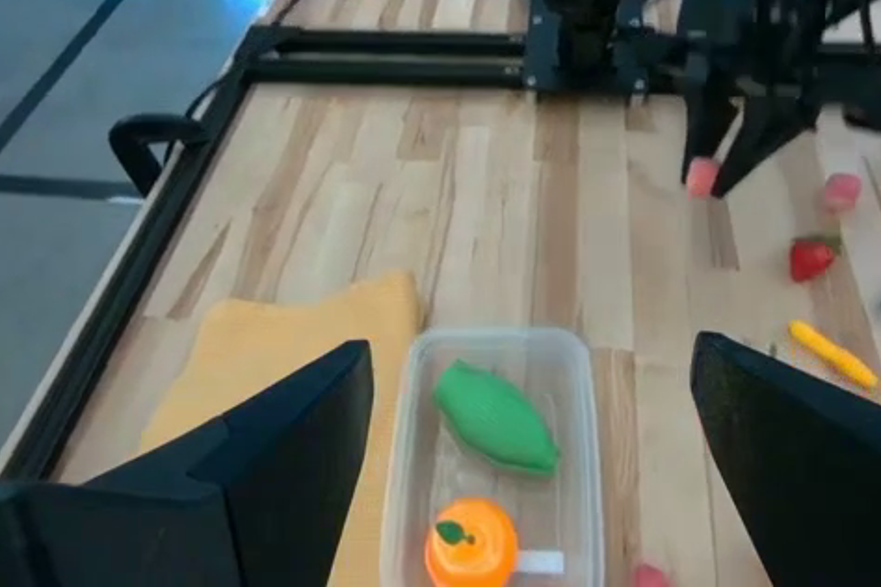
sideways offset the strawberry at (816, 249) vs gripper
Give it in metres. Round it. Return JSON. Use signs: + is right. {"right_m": 0.25}
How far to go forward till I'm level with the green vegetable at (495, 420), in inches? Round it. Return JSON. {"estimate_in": 9}
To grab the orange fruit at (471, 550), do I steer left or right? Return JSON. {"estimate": "left"}
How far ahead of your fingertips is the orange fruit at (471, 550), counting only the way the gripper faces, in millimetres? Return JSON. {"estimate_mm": 160}
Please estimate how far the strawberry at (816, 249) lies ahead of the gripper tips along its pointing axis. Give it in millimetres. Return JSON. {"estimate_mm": 342}
